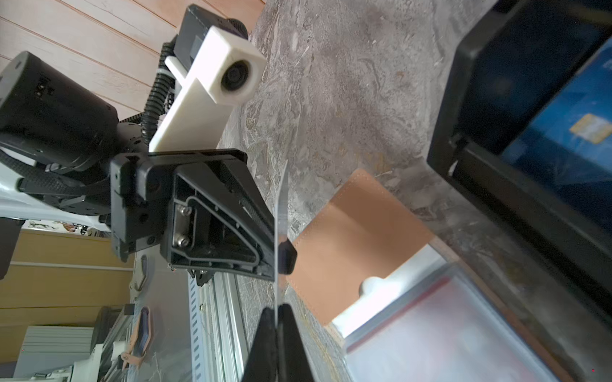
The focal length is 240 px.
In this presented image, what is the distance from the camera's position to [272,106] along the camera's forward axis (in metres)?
0.348

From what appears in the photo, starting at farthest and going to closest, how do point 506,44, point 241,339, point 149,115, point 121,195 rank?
point 241,339 > point 149,115 > point 121,195 > point 506,44

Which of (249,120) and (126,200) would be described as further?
(249,120)

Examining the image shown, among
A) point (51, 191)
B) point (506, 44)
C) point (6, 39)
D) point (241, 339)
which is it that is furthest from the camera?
point (6, 39)

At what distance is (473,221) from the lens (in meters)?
0.158

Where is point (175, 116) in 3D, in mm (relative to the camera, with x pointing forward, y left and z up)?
(135, 79, 42)

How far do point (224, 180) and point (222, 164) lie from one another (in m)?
0.011

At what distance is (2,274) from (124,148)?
3.187ft

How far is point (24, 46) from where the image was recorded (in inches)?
15.29

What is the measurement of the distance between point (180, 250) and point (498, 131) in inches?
7.38

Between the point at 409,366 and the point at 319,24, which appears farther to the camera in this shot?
the point at 319,24

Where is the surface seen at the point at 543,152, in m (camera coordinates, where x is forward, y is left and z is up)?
(0.134, -0.113, 0.018)

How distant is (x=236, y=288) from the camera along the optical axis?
1.035ft

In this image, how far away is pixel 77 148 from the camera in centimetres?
15.0

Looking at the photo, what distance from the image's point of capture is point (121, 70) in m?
0.479

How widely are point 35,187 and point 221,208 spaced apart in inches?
7.91

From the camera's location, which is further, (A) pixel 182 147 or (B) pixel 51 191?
(B) pixel 51 191

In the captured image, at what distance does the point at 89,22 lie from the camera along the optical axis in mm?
408

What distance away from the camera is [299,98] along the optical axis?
0.305m

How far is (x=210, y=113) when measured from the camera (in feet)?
0.496

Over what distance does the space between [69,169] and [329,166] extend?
226 millimetres

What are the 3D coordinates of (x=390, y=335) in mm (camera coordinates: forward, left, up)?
(163, -51, -83)

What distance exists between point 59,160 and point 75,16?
46.3 cm
